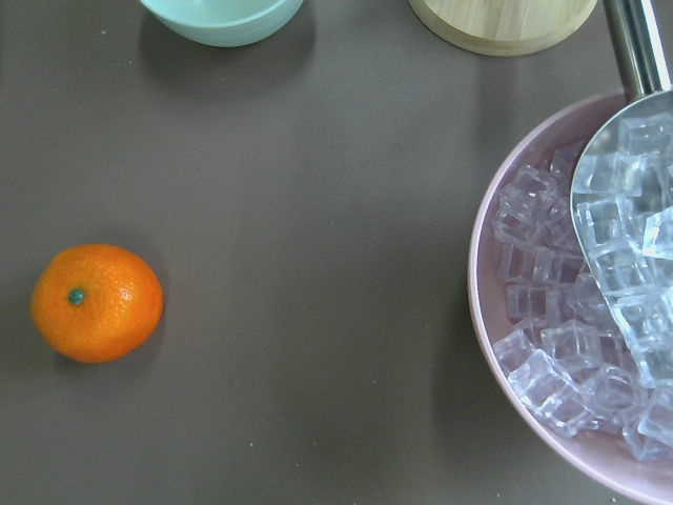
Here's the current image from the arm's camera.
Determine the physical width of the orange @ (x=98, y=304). about 7.2 cm
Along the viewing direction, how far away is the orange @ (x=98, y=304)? about 28.1 cm
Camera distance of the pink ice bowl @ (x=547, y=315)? about 28.3 cm
